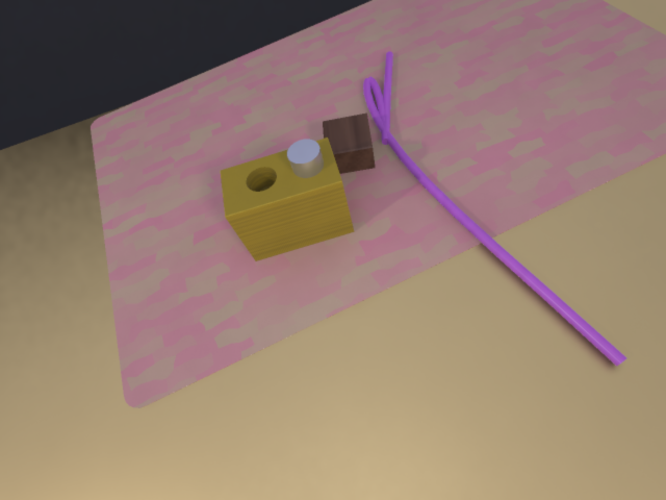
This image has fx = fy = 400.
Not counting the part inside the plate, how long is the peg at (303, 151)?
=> 1 cm
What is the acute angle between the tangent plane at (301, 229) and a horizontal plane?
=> 90°
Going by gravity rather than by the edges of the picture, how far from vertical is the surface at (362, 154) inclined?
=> 1°
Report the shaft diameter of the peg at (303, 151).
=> 2 cm
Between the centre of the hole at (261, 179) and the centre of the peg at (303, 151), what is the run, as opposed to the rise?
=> 3 cm
